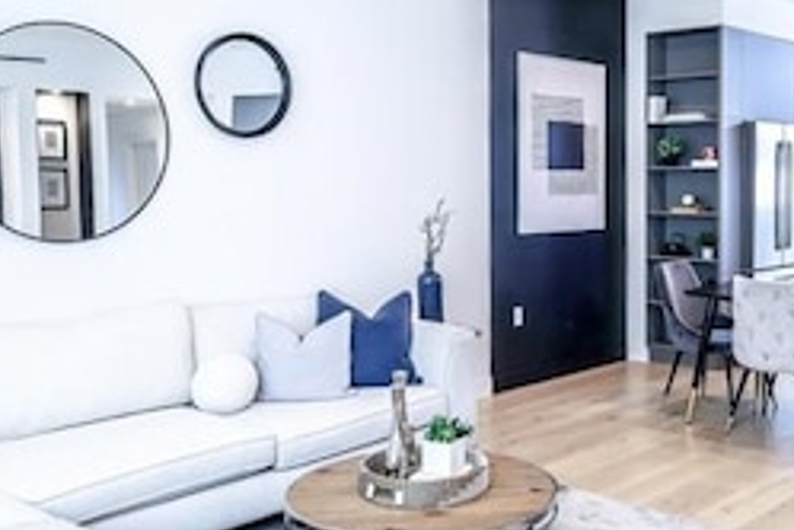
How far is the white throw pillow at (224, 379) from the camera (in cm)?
393.2
